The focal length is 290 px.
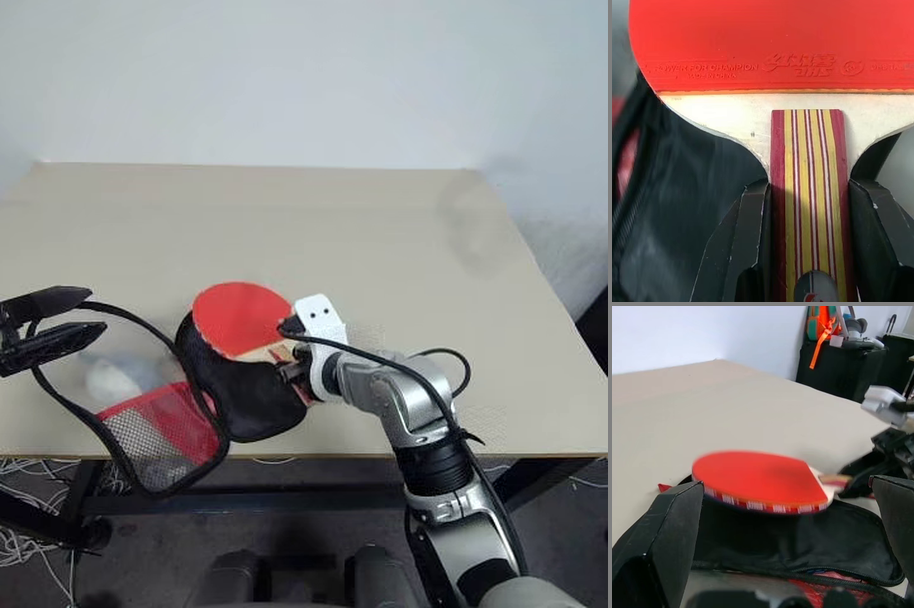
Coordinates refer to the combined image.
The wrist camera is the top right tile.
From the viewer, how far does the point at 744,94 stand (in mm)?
106

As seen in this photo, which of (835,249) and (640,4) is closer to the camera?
(835,249)

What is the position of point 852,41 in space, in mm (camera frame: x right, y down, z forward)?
(34, -42, 109)

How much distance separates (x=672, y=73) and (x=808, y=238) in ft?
0.253

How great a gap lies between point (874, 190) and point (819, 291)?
3.0 cm

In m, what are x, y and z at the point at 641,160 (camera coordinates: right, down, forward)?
(-0.064, 0.005, 0.153)

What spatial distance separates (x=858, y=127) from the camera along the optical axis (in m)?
0.097

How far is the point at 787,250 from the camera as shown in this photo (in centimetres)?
7.8

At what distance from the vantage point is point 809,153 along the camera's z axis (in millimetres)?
89

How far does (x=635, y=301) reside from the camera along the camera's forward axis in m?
0.136

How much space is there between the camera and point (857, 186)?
8.2 centimetres

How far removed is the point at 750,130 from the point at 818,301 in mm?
56

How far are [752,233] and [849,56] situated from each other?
0.077 meters

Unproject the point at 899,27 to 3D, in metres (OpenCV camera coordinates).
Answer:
(0.052, -0.048, 0.109)

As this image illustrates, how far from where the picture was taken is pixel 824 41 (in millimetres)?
109

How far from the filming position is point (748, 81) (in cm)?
10.7

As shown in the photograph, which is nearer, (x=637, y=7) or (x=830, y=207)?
(x=830, y=207)

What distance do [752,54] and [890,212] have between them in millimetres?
74

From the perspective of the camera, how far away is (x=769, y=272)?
7.1cm

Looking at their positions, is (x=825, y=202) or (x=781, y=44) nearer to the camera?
(x=825, y=202)

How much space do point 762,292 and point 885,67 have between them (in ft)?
0.290
